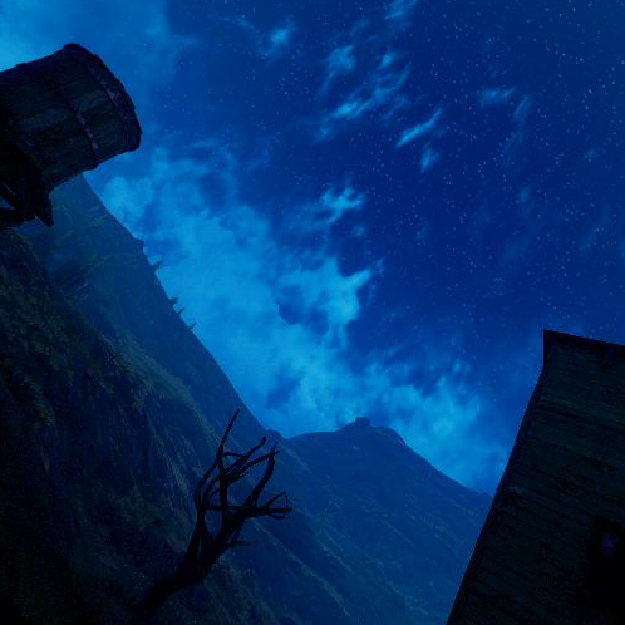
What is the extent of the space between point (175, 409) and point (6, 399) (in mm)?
42066

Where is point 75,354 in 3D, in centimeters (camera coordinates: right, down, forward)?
(-1304, 222, 2337)

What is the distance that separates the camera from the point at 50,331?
840 inches

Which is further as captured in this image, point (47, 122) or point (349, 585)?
point (349, 585)

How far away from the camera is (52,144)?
8845 millimetres

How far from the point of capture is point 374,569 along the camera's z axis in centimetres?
6719

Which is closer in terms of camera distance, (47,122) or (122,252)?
(47,122)

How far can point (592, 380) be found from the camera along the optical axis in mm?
8907

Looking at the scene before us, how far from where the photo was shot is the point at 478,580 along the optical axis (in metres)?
7.15

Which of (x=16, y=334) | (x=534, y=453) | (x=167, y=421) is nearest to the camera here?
(x=534, y=453)

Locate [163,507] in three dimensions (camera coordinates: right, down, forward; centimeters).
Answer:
(-990, 1304, 2882)

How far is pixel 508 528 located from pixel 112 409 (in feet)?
76.5

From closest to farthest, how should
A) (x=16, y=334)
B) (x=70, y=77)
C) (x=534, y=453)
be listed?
(x=534, y=453)
(x=70, y=77)
(x=16, y=334)

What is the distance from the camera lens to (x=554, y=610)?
21.4 ft

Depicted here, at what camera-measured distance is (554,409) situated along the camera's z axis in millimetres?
8753

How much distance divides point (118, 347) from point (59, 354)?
109 feet

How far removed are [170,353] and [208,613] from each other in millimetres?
63897

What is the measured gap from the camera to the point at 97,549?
57.9ft

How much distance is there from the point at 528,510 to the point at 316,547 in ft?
200

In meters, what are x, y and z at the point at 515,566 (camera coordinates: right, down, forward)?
(3.55, 4.38, 7.10)

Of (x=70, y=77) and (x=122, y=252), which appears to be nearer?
(x=70, y=77)

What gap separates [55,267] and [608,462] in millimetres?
55232

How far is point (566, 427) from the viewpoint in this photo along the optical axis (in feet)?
27.6
